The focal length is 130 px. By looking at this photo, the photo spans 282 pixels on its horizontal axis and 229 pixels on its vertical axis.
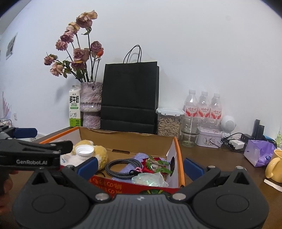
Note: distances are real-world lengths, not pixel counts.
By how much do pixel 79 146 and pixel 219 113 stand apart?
0.57m

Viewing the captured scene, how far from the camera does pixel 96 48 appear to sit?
0.46m

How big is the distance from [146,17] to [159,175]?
2.502 ft

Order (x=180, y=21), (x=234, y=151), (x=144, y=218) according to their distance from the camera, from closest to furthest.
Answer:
(x=144, y=218), (x=234, y=151), (x=180, y=21)

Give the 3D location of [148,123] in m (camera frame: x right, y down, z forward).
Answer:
(0.033, -0.016, 0.550)

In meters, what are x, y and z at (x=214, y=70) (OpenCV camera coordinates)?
(0.359, -0.279, 0.532)

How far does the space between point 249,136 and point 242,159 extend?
241mm

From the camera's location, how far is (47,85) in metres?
0.79

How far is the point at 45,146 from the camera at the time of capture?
0.12 metres

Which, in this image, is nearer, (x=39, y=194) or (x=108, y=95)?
(x=39, y=194)

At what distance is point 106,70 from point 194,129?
0.47 meters

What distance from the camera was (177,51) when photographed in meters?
0.55

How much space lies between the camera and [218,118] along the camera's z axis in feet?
1.75

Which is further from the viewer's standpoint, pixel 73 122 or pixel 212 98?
pixel 73 122

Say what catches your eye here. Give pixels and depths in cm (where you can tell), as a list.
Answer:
- brown desk [220,162]: 36.9 cm
- white bottle [85,150]: 25.6 cm
- coiled cable [123,166]
- tin [209,139]: 48.6 cm
- glass [190,131]
- yellow mug [275,166]

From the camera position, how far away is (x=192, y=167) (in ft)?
0.37

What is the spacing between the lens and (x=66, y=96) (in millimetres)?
767

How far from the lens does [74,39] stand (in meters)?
0.65
